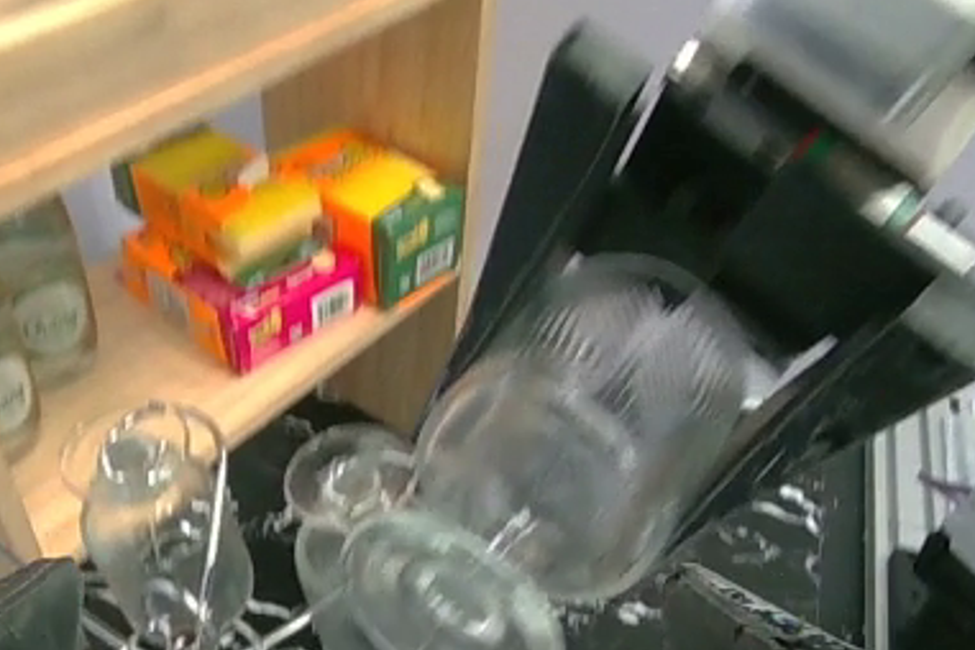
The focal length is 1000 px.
Depth-wise, along the approach, the rack located at (349,8) lies in front of the fingers by 43.2 cm.
To line up with the rack located at (349,8), the gripper must shift left.
